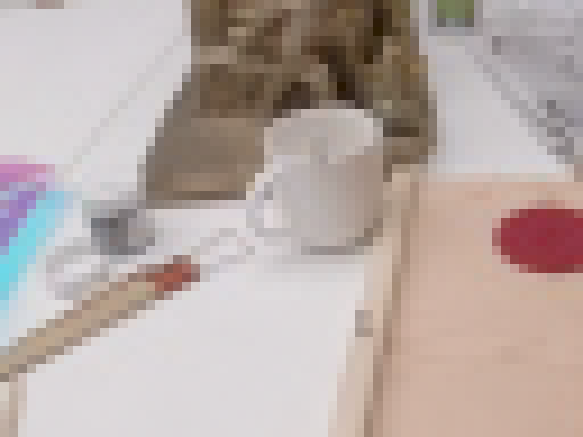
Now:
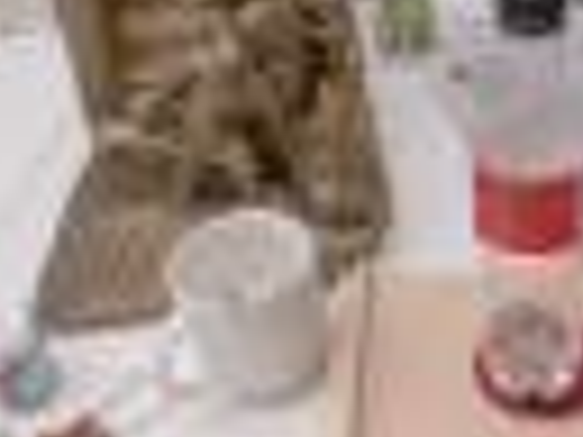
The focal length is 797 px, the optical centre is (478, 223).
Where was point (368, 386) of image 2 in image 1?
[411, 245]
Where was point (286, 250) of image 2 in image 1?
[358, 131]
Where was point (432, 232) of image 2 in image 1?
[468, 149]
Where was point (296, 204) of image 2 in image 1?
[364, 108]
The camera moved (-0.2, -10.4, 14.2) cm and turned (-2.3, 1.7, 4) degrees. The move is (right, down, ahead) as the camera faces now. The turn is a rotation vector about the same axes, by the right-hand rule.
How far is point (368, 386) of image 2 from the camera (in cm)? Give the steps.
In image 1: (411, 245)
Lens distortion: small
With the camera's turn undone = (411, 245) rotated by (2.3, -1.7, -4) degrees = (388, 218)
Parallax in y = 218 − 386 = -168 px
Pixels from centre = 218 − 223 = -5 px
Depth = (focal length × move down − pixels from centre × move ahead) / parallax = (797 × (-10.4) − (-5) × 14.2) / (-168) = (-8288.8 − (-71)) / (-168) = -8217.8 / (-168) = 48.9 cm
